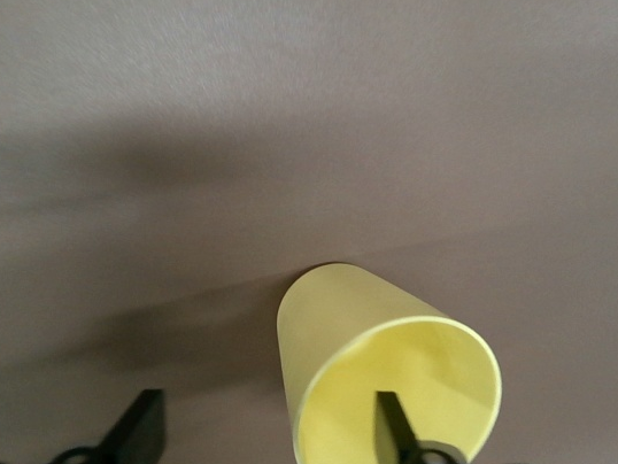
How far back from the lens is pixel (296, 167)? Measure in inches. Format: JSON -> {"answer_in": 7.9}
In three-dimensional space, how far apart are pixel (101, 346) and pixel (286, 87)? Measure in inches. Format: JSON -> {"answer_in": 5.6}
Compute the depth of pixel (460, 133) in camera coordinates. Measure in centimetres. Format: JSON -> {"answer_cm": 21.9}
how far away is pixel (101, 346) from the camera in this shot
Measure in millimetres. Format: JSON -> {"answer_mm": 199}
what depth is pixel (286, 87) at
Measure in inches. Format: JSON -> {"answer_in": 7.5}
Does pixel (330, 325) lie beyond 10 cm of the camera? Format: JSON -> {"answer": true}
